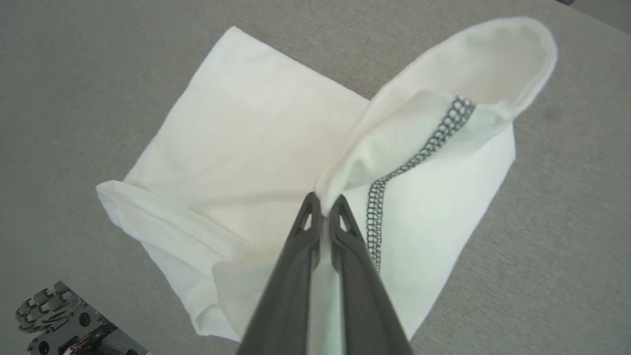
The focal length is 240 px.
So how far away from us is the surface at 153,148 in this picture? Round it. 8 in
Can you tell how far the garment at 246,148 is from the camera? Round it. 8 in
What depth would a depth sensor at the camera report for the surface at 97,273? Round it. 8 in
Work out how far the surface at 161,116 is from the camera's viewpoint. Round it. 8 in
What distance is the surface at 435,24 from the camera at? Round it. 8 in
